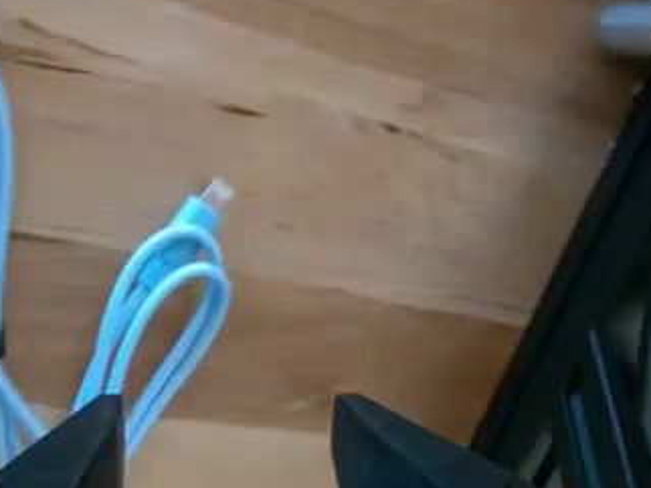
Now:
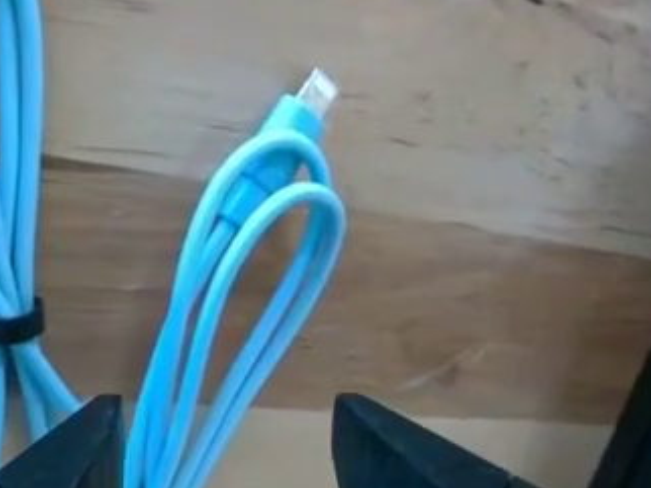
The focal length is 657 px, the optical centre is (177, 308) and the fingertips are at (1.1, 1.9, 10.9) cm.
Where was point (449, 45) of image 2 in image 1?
[324, 160]
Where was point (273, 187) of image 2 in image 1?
[178, 264]
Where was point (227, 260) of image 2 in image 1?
[140, 314]
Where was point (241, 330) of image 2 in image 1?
[154, 360]
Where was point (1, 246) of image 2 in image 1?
out of view
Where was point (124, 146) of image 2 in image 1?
[71, 226]
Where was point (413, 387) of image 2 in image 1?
[299, 408]
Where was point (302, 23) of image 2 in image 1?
[208, 145]
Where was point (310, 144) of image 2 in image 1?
[206, 235]
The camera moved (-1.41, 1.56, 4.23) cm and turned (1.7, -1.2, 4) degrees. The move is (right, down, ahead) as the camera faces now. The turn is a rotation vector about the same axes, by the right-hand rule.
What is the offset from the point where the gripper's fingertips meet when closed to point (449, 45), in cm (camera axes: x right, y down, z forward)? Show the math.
Match in image 1: (324, 160)
Lens distortion: small
With the camera's turn undone = (324, 160) rotated by (-1.7, 1.2, -4) degrees = (327, 169)
Shift in y = 169 − 45 = 124 px
Pixels from centre = 169 − 308 = -139 px
Depth = (focal length × move down − pixels from centre × move ahead) / shift = (657 × 1.56 − (-139) × 4.23) / 124 = (1024.92 − (-587.97)) / 124 = 1612.89 / 124 = 13.0 cm
Right of the camera = (x − centre x) × depth / focal length = (449 − 177) × 13.0 / 657 = 5.4 cm
Down from the camera = (y − centre y) × depth / focal length = (45 − 308) × 13.0 / 657 = -5.2 cm
Offset = (right, down, depth) − fingertips = (5.4, -5.2, 13.0) − (1.1, 1.9, 10.9) = (4.3, -7.1, 2.1) cm
Would closing now pinch that exact spot? no
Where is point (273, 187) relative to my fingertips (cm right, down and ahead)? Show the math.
Match in image 1: (178, 264)
Lens distortion: small
With the camera's turn undone = (178, 264) rotated by (-1.7, 1.2, -4) degrees = (189, 283)
Shift in y = 283 − 187 = 96 px
Pixels from centre = 283 − 308 = -25 px
Depth = (focal length × move down − pixels from centre × move ahead) / shift = (657 × 1.56 − (-25) × 4.23) / 96 = (1024.92 − (-105.75)) / 96 = 1130.67 / 96 = 11.8 cm
Right of the camera = (x − centre x) × depth / focal length = (273 − 177) × 11.8 / 657 = 1.7 cm
Down from the camera = (y − centre y) × depth / focal length = (187 − 308) × 11.8 / 657 = -2.2 cm
Offset = (right, down, depth) − fingertips = (1.7, -2.2, 11.8) − (1.1, 1.9, 10.9) = (0.6, -4.1, 0.9) cm
Would closing now pinch that exact spot? no
